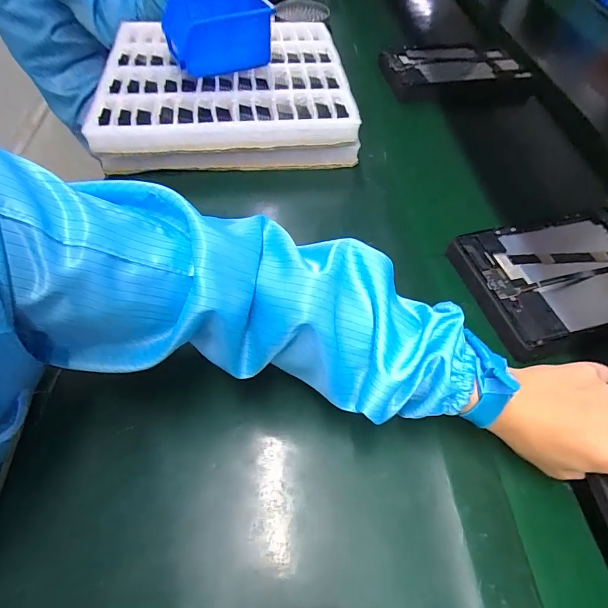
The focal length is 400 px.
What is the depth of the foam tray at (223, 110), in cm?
58.2
